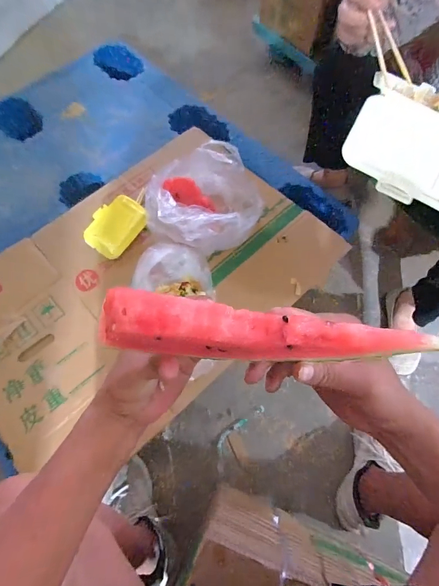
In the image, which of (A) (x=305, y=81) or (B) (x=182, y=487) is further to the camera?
(A) (x=305, y=81)

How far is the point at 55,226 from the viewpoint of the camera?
34.32 inches

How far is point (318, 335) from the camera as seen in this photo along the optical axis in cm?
18.4

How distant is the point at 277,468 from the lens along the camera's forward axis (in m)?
0.770

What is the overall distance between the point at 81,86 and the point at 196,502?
136.8 centimetres

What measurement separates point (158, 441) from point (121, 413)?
558mm

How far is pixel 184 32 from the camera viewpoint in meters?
1.587

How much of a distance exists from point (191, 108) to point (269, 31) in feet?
1.542

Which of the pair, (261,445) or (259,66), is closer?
(261,445)

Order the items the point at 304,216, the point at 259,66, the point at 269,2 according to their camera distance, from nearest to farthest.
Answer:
the point at 304,216
the point at 269,2
the point at 259,66

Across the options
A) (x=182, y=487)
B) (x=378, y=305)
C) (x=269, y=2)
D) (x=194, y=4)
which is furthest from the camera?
(x=194, y=4)

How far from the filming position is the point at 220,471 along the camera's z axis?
0.774 metres

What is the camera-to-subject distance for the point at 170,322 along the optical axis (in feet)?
0.596

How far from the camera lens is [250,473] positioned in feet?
2.448

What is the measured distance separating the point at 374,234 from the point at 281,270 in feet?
1.131

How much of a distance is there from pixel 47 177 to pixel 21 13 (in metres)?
1.016

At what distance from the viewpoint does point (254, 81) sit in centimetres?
135.6

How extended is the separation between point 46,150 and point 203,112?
0.521 meters

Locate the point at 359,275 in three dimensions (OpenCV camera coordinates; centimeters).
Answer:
(40.9, -5.0, 95.4)

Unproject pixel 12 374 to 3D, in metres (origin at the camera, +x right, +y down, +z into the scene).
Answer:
(-0.456, 0.180, 0.721)

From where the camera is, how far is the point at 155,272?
76.0cm

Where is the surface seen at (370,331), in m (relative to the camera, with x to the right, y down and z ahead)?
(0.080, 0.020, 0.174)

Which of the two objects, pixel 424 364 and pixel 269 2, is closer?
pixel 424 364
